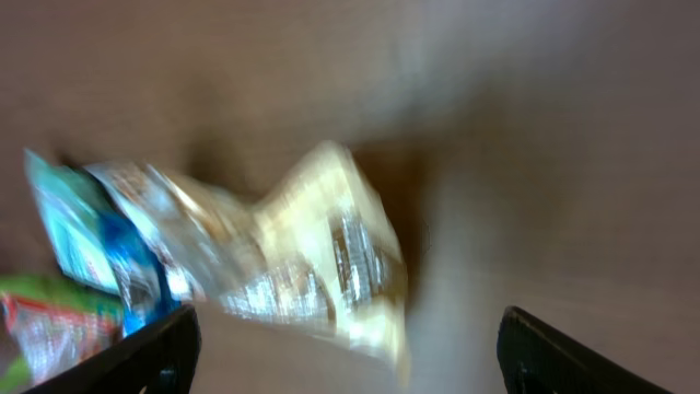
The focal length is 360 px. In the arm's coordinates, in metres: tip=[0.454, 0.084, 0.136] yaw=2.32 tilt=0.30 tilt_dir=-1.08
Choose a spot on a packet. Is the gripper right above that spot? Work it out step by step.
Packet: at (71, 201)
Where the gripper would land: (413, 177)
Error right in the picture ≈ -0.266 m
Error up in the picture ≈ -0.038 m
Picture right, in the arm's axes = (cos(yaw), sin(yaw)) = (cos(2.32), sin(2.32)) = (-0.681, 0.732)
Picture up, in the arm's axes = (-sin(yaw), cos(yaw)) = (-0.732, -0.681)
Move = error right × picture right + error up × picture up = -0.266 × (-0.681, 0.732) + (-0.038) × (-0.732, -0.681) = (0.209, -0.169) m
New position = tip + move = (0.454, 0.084) + (0.209, -0.169) = (0.663, -0.085) m
Length of the move = √(0.209² + (-0.169)²) = 0.269 m
Lined up (within 0.02 m)? 0.269 ≥ 0.02, so no
